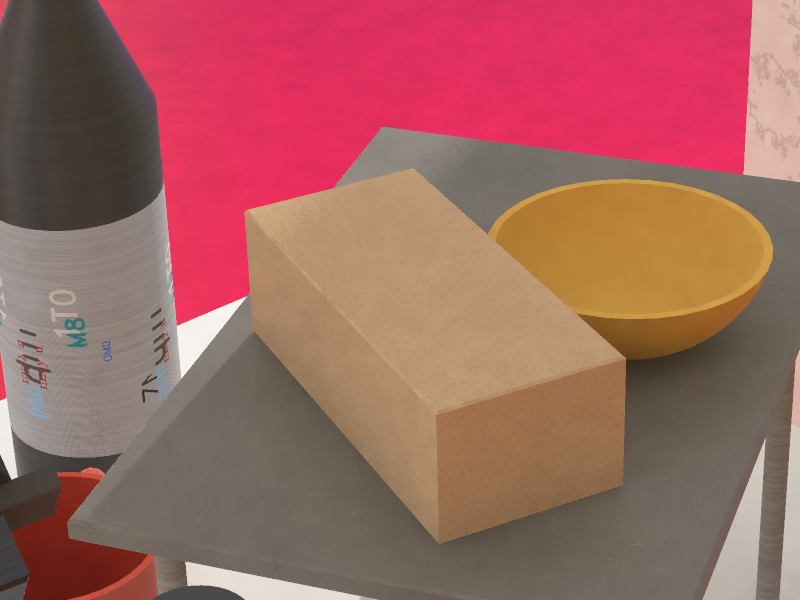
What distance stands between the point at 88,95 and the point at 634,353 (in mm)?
271

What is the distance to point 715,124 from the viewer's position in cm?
343.8

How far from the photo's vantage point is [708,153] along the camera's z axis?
3359 millimetres

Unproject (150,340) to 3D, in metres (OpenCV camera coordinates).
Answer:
(-0.105, 0.017, 0.982)

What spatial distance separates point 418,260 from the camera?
75.0 cm

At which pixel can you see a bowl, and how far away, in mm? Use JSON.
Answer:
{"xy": [641, 259], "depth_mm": 826}

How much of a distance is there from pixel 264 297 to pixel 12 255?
0.200 metres

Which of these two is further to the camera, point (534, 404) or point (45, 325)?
point (45, 325)

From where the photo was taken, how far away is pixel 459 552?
69.5cm

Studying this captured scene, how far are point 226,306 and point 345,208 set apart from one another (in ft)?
1.326

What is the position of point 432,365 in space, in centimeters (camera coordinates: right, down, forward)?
(1.0, 1.9, 69.6)

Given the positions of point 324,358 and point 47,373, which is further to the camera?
point 47,373

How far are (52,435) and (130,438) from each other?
0.033 meters

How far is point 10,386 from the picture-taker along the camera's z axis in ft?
3.272

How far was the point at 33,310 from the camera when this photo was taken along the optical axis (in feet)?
3.153

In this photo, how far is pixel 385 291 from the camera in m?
0.734

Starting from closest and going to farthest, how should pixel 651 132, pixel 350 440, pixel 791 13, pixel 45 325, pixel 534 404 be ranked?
pixel 534 404 < pixel 350 440 < pixel 45 325 < pixel 791 13 < pixel 651 132

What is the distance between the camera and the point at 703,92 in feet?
11.590
